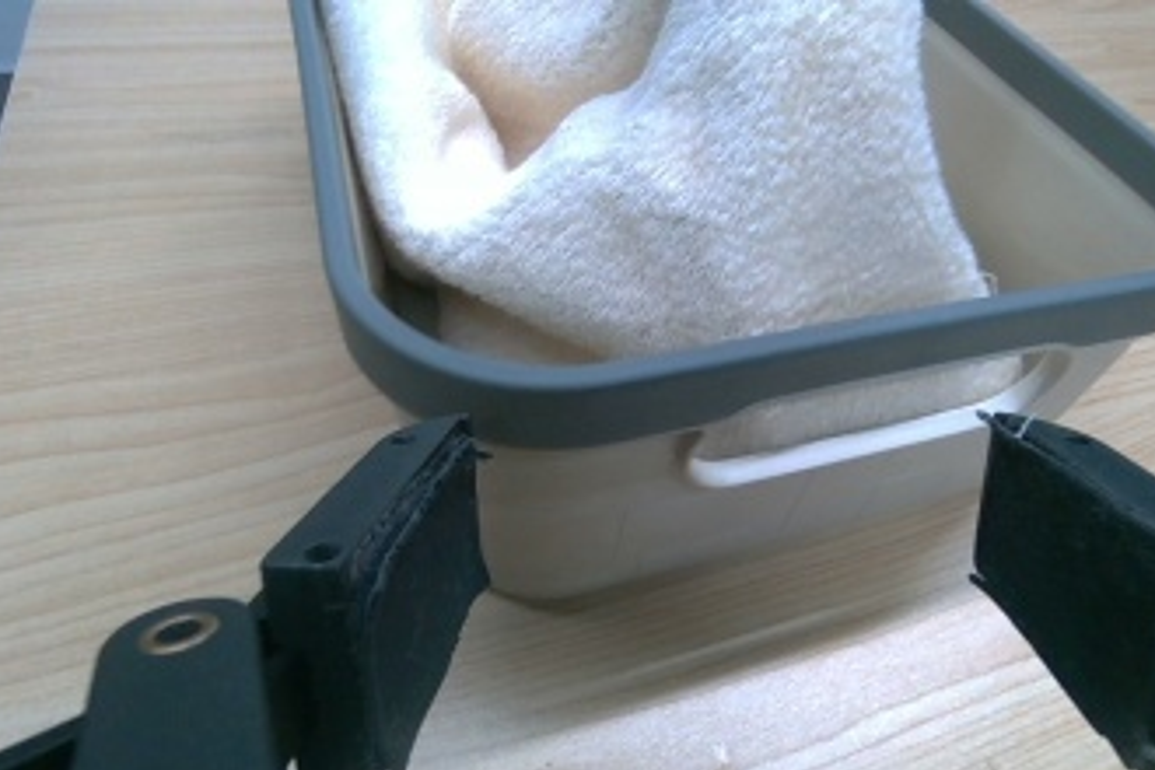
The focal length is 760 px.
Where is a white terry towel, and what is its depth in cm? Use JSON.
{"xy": [652, 183], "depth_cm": 13.3}
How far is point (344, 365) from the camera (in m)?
0.226
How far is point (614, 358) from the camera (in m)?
0.147
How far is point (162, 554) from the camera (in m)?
0.182
